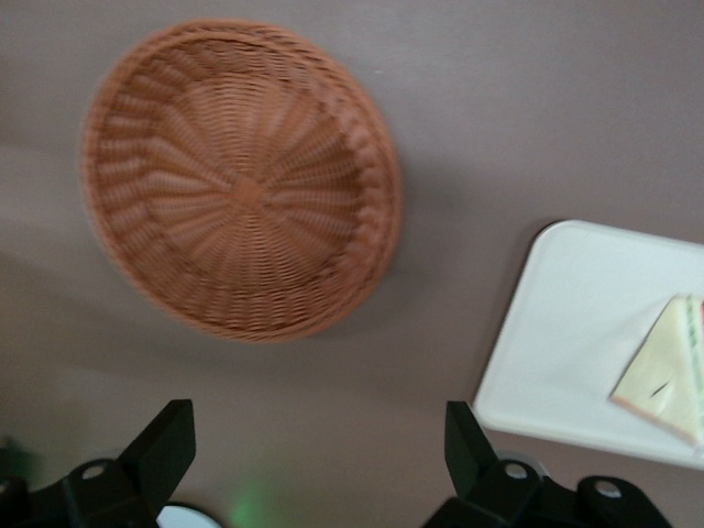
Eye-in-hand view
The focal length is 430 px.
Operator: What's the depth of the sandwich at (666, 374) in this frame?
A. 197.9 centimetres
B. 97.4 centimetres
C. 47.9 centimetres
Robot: C
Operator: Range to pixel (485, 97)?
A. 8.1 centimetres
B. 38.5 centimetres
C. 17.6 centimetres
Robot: B
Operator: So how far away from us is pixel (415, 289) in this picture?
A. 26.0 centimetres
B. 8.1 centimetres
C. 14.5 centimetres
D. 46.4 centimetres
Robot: D
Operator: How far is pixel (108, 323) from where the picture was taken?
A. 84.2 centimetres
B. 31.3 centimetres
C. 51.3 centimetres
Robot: C
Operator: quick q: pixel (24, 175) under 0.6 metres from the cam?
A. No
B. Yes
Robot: B
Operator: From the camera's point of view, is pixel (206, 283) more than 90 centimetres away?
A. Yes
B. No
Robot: B
